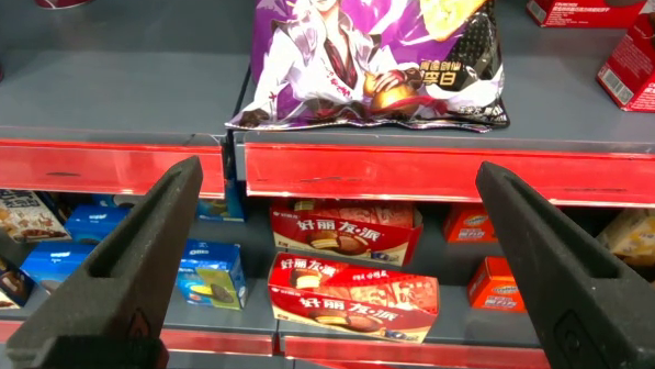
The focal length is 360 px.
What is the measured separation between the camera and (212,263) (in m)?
0.474

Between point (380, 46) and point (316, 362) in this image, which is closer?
point (380, 46)

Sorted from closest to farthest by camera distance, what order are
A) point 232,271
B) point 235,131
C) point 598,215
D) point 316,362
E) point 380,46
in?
point 380,46 → point 235,131 → point 232,271 → point 316,362 → point 598,215

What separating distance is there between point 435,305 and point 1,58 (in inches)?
21.27

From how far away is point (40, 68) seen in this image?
0.308 metres

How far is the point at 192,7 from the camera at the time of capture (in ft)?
1.277

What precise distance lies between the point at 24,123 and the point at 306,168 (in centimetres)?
21.0

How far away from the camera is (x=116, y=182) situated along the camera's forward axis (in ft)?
0.839

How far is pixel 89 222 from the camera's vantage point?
0.503m

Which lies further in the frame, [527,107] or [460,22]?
[527,107]

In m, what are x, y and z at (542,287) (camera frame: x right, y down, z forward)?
(0.051, 0.025, 0.087)

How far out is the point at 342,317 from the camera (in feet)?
1.657

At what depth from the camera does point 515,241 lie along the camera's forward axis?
99mm

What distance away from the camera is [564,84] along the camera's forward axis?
0.297 meters

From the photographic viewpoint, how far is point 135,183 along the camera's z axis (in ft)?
0.839

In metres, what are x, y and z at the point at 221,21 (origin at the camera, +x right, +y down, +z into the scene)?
(-0.111, -0.169, 0.368)

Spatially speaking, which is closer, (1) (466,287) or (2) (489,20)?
(2) (489,20)

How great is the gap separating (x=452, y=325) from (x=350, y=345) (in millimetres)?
159

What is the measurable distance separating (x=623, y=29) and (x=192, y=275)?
22.49 inches

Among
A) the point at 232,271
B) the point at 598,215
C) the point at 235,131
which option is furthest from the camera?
the point at 598,215

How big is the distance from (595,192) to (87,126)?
0.365 m

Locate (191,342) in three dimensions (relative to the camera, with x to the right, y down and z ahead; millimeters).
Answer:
(-214, 248, 558)

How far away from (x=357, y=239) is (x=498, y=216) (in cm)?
47.0
